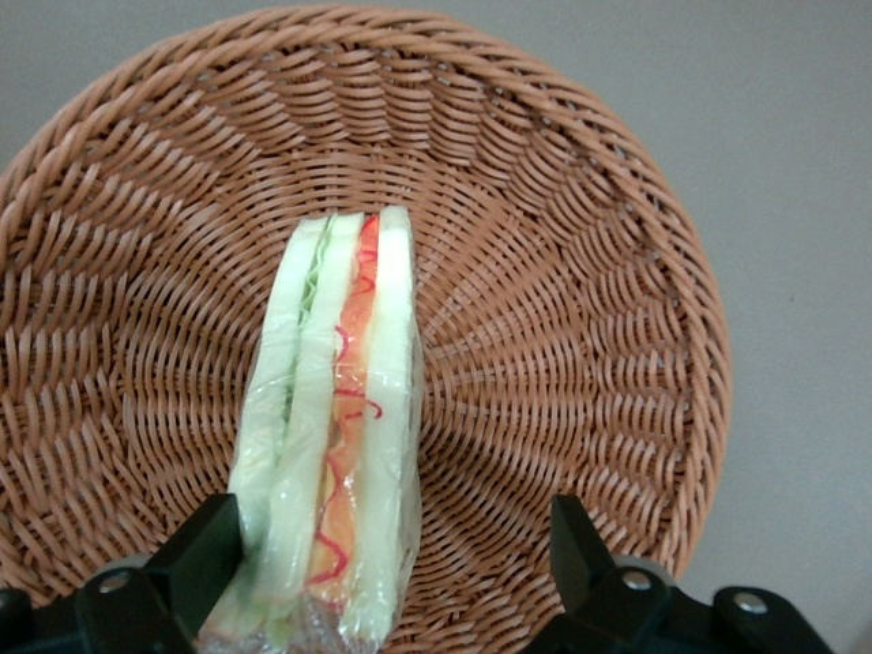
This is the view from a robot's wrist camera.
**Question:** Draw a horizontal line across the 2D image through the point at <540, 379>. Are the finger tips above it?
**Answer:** No.

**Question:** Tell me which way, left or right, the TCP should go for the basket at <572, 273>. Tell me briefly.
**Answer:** Easy: right.

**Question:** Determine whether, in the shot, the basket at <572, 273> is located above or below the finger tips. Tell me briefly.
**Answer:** In the shot, the basket at <572, 273> is above the finger tips.

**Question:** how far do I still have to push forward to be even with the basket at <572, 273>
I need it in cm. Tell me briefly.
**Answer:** Around 8.8 centimetres to go.

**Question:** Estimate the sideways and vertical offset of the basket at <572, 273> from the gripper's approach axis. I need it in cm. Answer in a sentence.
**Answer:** The gripper should go 7.3 centimetres right and 6.6 centimetres up.

